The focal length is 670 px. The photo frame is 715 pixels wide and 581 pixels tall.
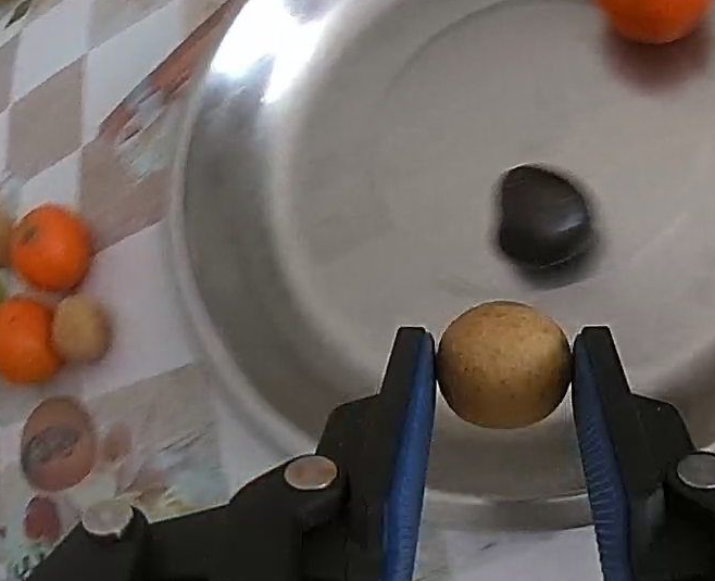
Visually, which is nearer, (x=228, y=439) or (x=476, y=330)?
(x=476, y=330)

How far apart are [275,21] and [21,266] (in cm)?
14.4

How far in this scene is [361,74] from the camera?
235 millimetres

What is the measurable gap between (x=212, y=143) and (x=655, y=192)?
0.484 feet

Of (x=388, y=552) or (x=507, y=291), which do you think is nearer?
(x=388, y=552)

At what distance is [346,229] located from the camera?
8.63 inches

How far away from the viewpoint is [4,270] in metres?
0.30

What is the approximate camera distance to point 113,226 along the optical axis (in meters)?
0.27

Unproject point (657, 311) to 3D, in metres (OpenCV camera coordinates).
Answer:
(0.081, 0.007, 0.168)

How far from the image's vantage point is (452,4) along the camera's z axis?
22.8cm

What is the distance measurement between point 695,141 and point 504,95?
0.215 feet

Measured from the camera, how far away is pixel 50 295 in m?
0.28

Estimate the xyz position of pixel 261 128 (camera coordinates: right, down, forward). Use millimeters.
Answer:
(-36, -57, 236)

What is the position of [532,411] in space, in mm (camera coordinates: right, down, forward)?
(31, 23, 117)

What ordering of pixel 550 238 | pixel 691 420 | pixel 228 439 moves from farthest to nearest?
pixel 228 439 > pixel 550 238 > pixel 691 420

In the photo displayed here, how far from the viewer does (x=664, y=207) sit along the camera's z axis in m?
0.17

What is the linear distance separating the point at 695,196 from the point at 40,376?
0.25m

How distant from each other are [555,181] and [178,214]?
0.12 metres

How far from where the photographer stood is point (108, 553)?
72mm

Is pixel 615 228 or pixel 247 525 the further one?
pixel 615 228

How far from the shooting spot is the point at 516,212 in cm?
17.2

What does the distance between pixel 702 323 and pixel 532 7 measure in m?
0.13

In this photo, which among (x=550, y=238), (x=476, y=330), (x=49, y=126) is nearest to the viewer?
(x=476, y=330)
